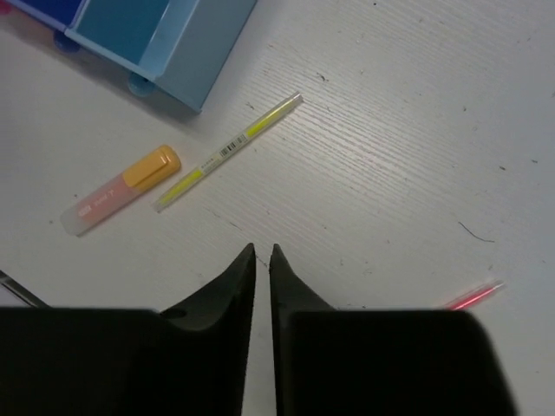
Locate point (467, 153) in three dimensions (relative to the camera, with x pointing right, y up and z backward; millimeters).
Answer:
(141, 44, -251)

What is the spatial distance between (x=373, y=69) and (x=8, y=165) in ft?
1.109

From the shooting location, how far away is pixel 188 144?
0.286 metres

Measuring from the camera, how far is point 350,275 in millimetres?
265

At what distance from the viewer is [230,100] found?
280 millimetres

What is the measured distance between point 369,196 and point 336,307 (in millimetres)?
91

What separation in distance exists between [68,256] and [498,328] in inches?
14.15

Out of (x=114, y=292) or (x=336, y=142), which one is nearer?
(x=336, y=142)

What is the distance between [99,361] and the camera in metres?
0.031

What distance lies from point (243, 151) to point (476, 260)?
198 millimetres

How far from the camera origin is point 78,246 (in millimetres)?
303

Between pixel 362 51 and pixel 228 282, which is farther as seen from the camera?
pixel 362 51

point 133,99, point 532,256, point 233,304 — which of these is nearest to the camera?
point 233,304

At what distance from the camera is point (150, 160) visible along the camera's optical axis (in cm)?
27.6

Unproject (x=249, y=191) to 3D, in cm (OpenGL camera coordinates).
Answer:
(-2.3, 1.8, -27.8)

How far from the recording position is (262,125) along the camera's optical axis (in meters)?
0.275

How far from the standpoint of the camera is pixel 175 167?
0.921ft
